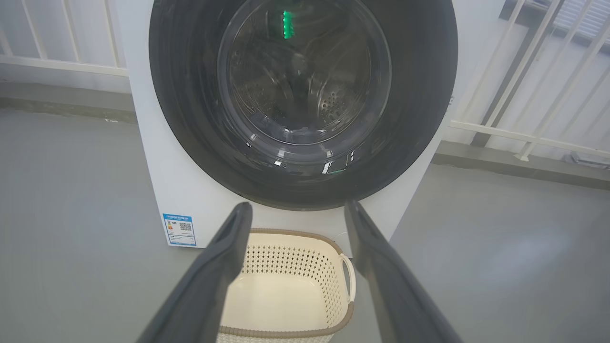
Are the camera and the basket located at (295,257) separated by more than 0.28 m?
Yes.

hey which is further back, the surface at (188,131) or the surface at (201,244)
The surface at (201,244).

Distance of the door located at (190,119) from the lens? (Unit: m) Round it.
0.38 m.

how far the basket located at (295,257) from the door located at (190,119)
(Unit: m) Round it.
0.38 m.

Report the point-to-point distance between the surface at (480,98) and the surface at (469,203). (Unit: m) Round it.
0.67 m.

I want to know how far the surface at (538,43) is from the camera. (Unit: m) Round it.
1.13 m.

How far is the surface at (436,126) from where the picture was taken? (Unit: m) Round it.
0.39 m.

